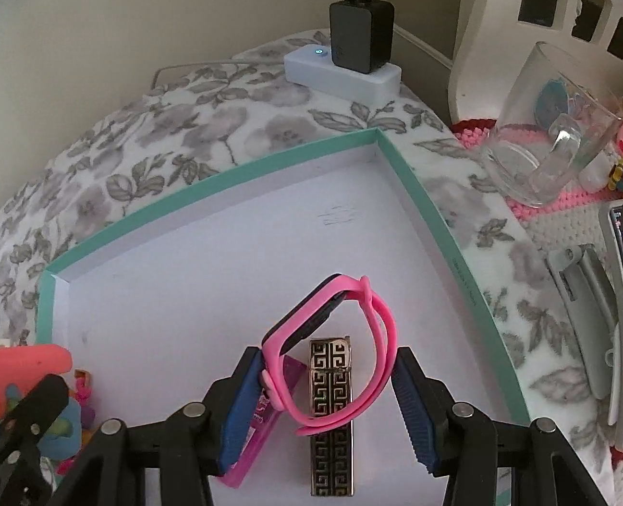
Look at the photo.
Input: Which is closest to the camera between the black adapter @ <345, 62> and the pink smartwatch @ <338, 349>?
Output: the pink smartwatch
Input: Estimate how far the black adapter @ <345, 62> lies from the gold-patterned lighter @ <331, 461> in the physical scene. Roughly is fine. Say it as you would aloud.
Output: eleven inches
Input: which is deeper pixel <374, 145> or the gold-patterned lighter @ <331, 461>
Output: pixel <374, 145>
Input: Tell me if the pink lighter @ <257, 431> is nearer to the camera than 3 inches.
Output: no
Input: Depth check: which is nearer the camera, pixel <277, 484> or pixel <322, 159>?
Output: pixel <277, 484>
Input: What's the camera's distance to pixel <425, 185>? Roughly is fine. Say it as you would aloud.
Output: eight inches
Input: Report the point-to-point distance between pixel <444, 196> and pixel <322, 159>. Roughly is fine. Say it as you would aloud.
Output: three inches
